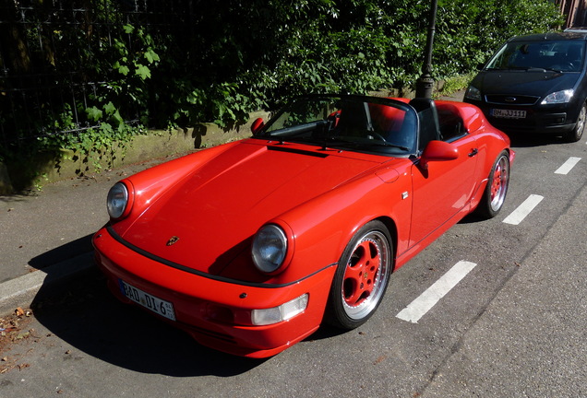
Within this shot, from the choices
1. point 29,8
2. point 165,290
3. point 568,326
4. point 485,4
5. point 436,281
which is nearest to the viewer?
point 165,290

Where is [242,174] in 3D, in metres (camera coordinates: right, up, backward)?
(-0.36, 0.17, -3.48)

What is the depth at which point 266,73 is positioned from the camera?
7.82 meters

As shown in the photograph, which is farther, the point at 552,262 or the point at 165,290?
the point at 552,262

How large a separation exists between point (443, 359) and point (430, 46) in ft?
25.4

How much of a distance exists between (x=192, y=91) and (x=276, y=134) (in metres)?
3.06

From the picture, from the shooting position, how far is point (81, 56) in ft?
19.4

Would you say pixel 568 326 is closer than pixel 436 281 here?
Yes

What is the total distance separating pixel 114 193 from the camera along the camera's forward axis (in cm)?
335

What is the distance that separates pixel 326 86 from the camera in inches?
344

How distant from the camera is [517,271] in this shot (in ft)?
12.7

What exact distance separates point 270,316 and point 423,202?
62.9 inches

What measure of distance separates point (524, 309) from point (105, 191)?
4209mm

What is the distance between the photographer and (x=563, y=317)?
3219 mm

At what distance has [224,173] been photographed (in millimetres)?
3549

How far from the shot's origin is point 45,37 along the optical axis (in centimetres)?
563

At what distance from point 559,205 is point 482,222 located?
1093mm

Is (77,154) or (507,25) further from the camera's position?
(507,25)

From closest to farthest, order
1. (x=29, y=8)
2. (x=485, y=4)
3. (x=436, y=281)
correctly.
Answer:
(x=436, y=281)
(x=29, y=8)
(x=485, y=4)

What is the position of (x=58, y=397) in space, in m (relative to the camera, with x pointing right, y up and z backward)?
(-1.22, -1.03, -2.57)

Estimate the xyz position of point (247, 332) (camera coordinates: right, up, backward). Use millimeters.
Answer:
(-229, -668, -2484)

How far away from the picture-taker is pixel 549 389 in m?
2.56

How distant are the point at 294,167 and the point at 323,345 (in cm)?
122
